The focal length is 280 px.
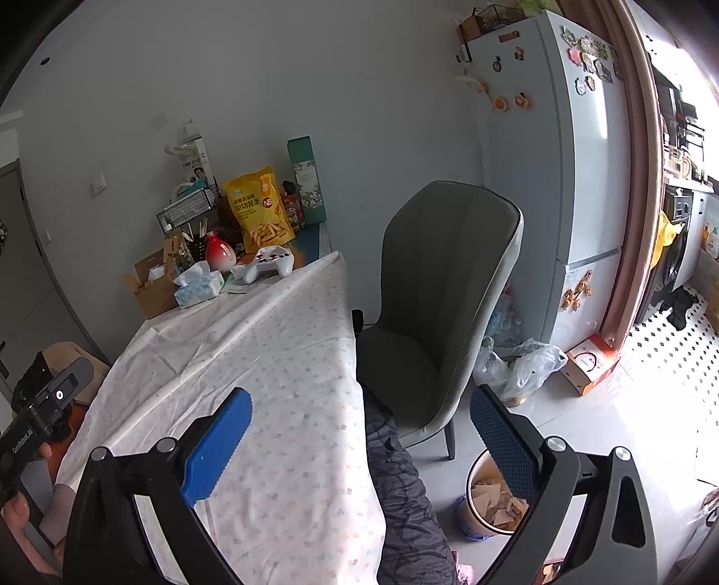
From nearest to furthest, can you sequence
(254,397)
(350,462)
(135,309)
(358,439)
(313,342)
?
1. (350,462)
2. (358,439)
3. (254,397)
4. (313,342)
5. (135,309)

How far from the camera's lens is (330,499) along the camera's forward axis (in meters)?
0.25

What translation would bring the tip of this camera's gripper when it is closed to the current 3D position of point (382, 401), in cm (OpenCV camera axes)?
(5.6, 19.8, 54.4)

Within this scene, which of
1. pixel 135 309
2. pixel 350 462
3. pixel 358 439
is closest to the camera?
pixel 350 462

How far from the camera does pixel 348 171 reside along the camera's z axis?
101.1 cm

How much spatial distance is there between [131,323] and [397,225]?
62.02 inches

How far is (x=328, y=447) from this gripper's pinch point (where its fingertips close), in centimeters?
22.2

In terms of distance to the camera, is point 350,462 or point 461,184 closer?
point 350,462

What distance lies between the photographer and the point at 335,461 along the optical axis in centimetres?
28.8

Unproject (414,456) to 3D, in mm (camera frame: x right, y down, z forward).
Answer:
(207, 561, 933)

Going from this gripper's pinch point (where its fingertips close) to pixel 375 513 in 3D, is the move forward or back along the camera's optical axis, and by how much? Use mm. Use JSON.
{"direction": "forward", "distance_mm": 118}

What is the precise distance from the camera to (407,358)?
2.536 ft

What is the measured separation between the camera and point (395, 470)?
356 mm

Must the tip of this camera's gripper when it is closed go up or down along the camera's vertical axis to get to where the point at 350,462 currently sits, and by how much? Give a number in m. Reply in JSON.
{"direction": "down", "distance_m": 0.145}

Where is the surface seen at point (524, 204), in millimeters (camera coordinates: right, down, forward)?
(616, -388, 847)

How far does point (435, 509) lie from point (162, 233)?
1.60 m

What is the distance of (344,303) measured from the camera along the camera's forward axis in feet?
1.83

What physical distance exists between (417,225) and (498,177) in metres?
0.59

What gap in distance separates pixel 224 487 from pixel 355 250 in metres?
1.06

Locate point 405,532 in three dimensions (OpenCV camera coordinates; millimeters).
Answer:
(58, 287, 266)

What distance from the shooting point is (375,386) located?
2.334ft

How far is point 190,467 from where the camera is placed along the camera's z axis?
0.06 m

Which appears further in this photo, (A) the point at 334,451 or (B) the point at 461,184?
(B) the point at 461,184

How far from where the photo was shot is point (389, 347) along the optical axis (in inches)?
32.40

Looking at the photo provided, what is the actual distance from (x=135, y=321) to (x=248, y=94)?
4.413ft

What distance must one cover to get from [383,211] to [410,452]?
98.0 centimetres
